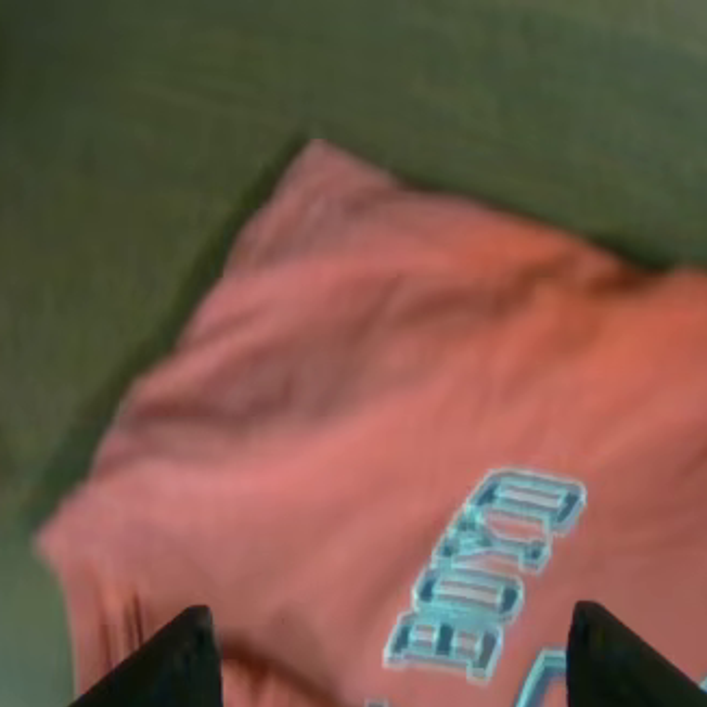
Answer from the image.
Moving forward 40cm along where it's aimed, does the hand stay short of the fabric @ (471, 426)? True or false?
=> False
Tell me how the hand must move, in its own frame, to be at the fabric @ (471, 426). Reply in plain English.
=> Using the gripper's own axes, the move from the fingertips to the fabric @ (471, 426) is 3cm right, 7cm down and 19cm forward.
